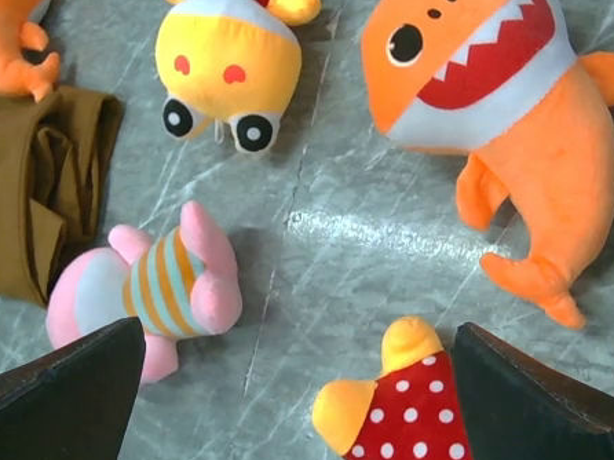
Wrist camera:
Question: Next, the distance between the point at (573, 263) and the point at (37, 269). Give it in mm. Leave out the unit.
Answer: 460

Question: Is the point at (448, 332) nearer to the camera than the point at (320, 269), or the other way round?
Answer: point at (448, 332)

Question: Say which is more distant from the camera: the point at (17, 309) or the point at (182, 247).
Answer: point at (17, 309)

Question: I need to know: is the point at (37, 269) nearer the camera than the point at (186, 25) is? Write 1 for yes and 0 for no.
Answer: 0

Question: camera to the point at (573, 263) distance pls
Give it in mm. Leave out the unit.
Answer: 298

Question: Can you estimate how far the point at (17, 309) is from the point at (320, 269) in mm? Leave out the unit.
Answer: 378

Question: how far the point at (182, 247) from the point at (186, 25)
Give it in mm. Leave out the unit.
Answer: 162

